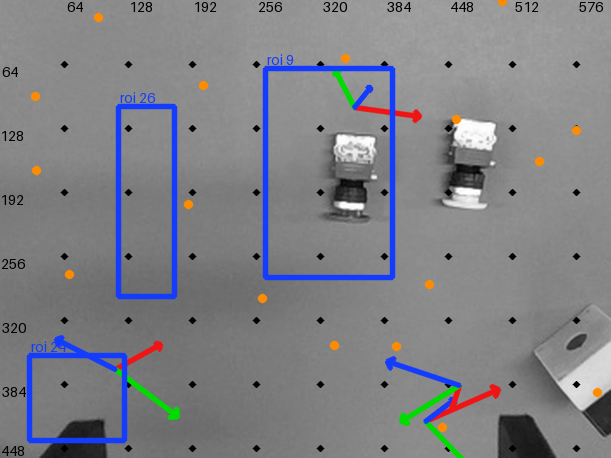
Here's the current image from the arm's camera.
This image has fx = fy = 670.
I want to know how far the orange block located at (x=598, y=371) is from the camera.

Seen from the camera, the orange block located at (x=598, y=371) lies at a depth of 54.0cm.

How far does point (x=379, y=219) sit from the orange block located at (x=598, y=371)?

Point (x=379, y=219) lies at a distance from the orange block located at (x=598, y=371) of about 22.3cm.

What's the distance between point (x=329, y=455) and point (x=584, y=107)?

The distance of point (x=329, y=455) from point (x=584, y=107) is about 40.3cm.

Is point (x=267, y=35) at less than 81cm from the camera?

yes

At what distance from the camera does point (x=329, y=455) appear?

The distance between the lens and point (x=329, y=455) is 65.4cm.

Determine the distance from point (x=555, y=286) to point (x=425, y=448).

Measured point to point, point (x=555, y=286) and point (x=425, y=448) are 19.9cm apart.

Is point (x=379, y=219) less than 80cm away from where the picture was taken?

yes

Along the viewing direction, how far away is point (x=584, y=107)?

The depth of point (x=584, y=107) is 57.0cm.

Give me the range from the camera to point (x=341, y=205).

Point (x=341, y=205) is at a depth of 57.5cm.

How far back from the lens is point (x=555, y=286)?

In this image, the depth of point (x=555, y=286) is roughly 60.5cm.

